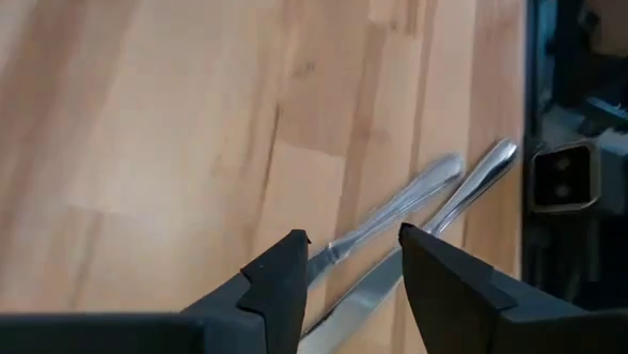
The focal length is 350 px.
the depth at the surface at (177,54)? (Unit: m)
About 0.189 m.
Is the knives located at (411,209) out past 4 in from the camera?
Yes.
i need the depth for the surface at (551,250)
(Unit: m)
About 0.221 m.
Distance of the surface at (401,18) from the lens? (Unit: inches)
About 9.6 in.
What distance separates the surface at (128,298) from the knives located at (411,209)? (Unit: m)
About 0.160 m.
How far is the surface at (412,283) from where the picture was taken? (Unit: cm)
About 9.2 cm.
